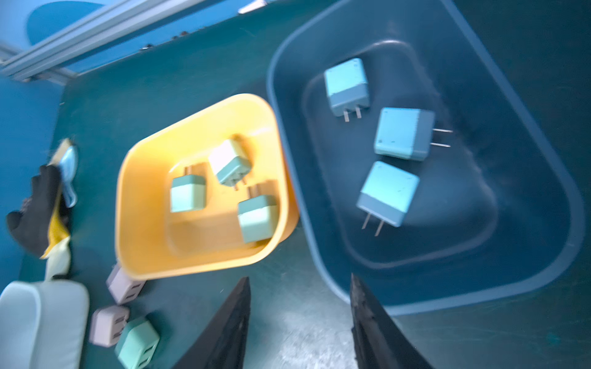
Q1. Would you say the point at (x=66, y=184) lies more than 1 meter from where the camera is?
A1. No.

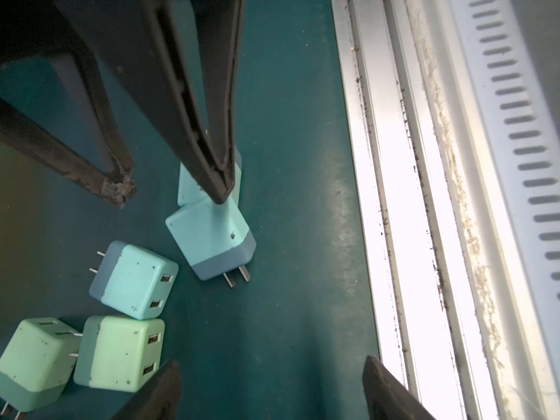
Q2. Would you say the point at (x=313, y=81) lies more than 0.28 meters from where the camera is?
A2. No.

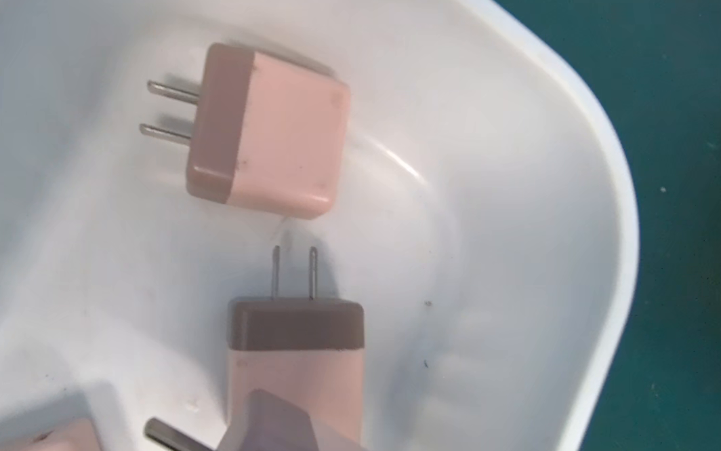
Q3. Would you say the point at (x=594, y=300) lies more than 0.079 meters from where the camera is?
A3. Yes.

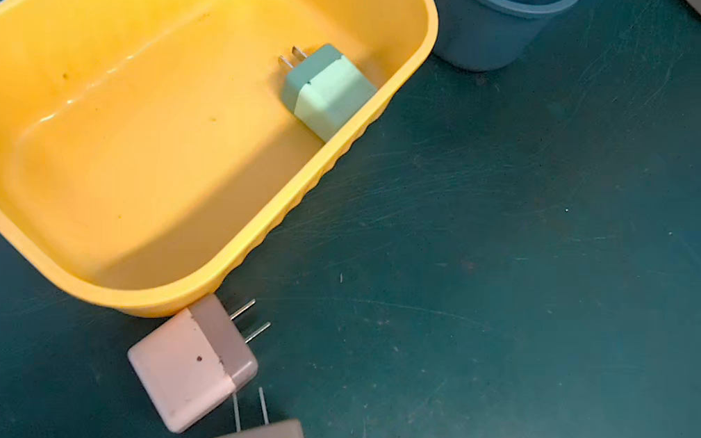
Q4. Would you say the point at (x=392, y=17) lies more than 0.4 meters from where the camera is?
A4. No.

